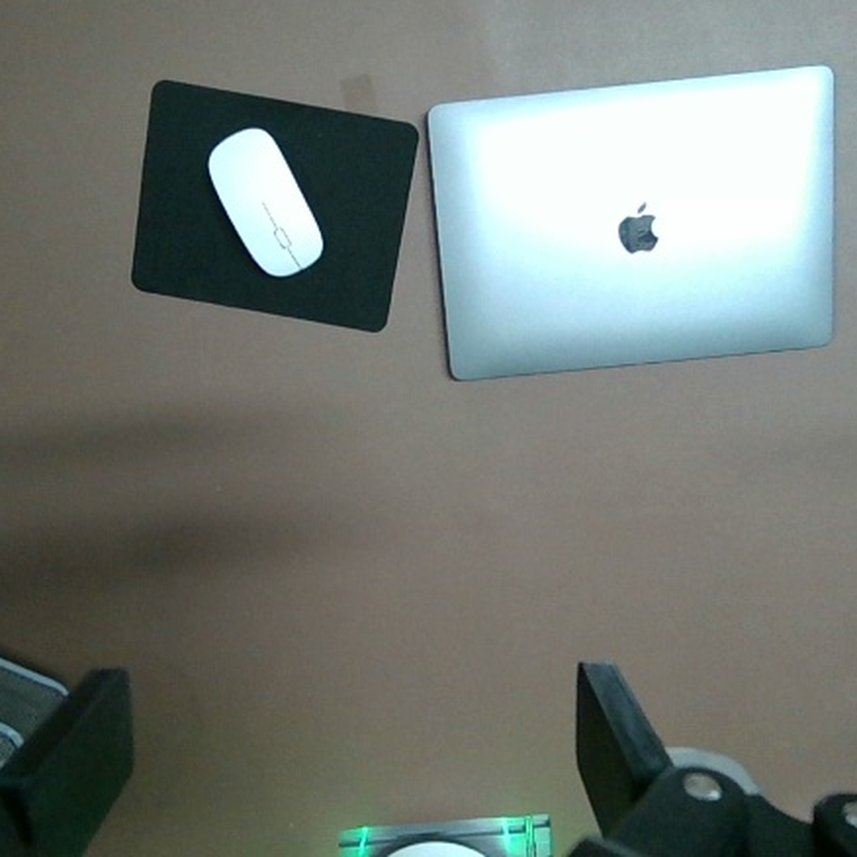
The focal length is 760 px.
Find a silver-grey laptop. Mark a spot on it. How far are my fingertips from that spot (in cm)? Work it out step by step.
Where the fingertips would meet: pixel (357, 682), depth ≈ 16.4 cm
Silver-grey laptop: pixel (640, 222), depth ≈ 58.1 cm
Ahead = object depth − fingertip depth = 58.1 − 16.4 = 41.7 cm
Right of the fingertips ≈ 19.1 cm
Down from the fingertips ≈ -19.6 cm
Total distance = √(ahead² + right² + down²) = √(41.7² + 19.1² + (-19.6)²) = 49.9 cm
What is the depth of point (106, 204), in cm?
59.2
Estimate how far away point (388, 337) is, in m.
0.609
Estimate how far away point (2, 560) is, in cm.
65.3
